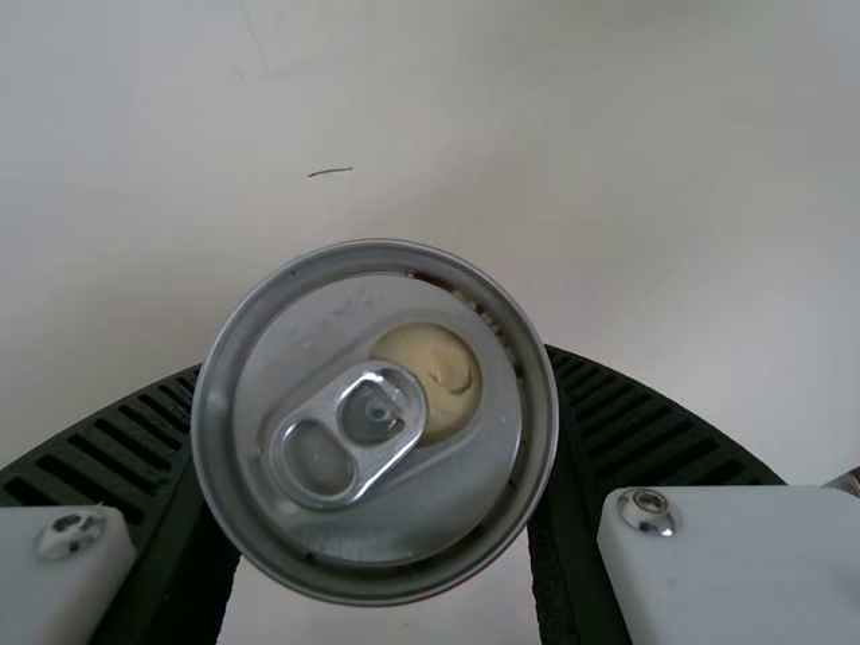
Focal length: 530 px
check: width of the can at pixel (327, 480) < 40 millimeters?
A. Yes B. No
B
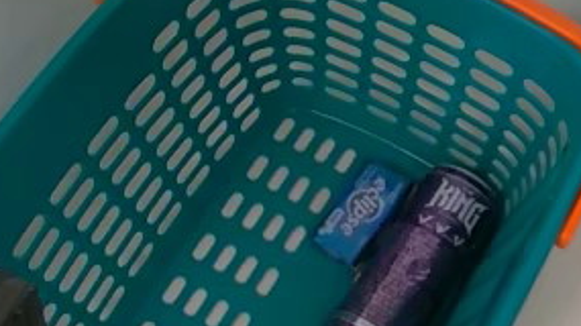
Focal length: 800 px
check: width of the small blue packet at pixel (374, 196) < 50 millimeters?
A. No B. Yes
B
